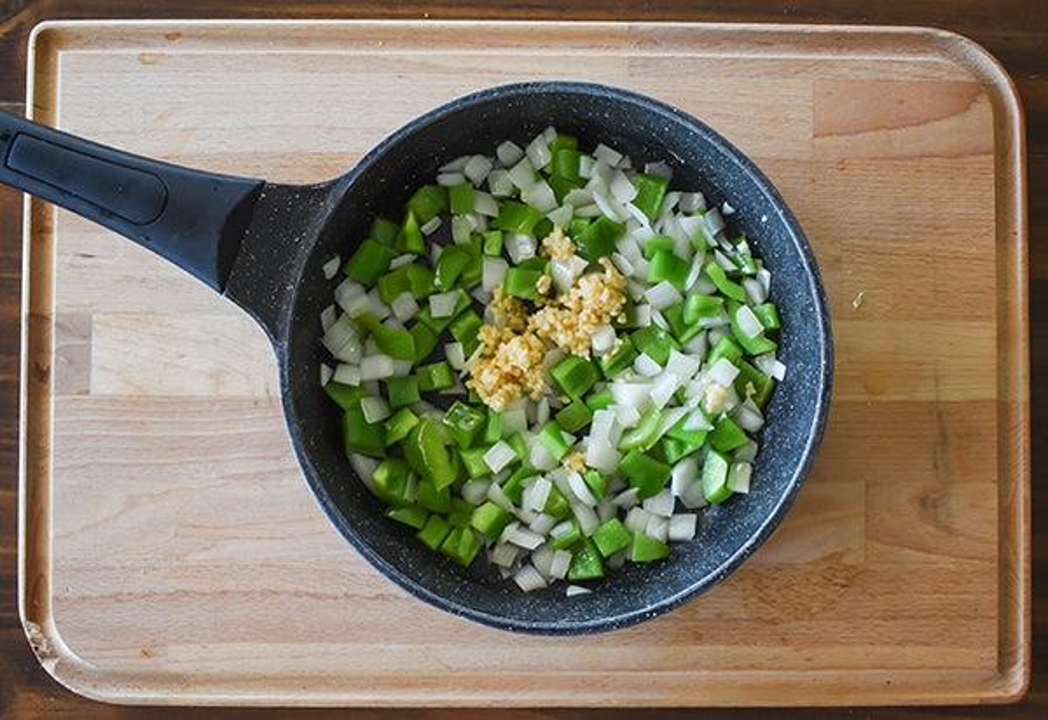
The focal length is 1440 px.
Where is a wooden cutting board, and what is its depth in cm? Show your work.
Pixel: (259, 553)
Endpoints: (28, 399), (1020, 364)
Apparent size = sqrt((1020 - 28)^2 + (399 - 364)^2) = 993 px
Real size ≈ 44.3 cm
Distance = focal length * real size / apparent size = 1440 * 44.3 / 993 = 64.2 cm
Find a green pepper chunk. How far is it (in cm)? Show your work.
Pixel: (428, 455)
Endpoints: (416, 423), (446, 486)
Apparent size = sqrt((446 - 416)^2 + (486 - 423)^2) = 70 px
Real size ≈ 3.0 cm
Distance = focal length * real size / apparent size = 1440 * 3.0 / 70 = 61.7 cm
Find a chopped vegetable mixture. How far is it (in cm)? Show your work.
Pixel: (552, 362)
Endpoints: (322, 373), (776, 348)
Apparent size = sqrt((776 - 322)^2 + (373 - 348)^2) = 455 px
Real size ≈ 20.0 cm
Distance = focal length * real size / apparent size = 1440 * 20.0 / 455 = 63.3 cm
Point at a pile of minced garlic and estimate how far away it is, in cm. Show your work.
Pixel: (542, 327)
Endpoints: (477, 392), (610, 263)
Apparent size = sqrt((610 - 477)^2 + (392 - 263)^2) = 185 px
Real size ≈ 8.0 cm
Distance = focal length * real size / apparent size = 1440 * 8.0 / 185 = 62.3 cm
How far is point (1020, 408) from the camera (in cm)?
64.7
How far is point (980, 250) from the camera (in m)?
0.647
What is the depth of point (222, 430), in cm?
64.0
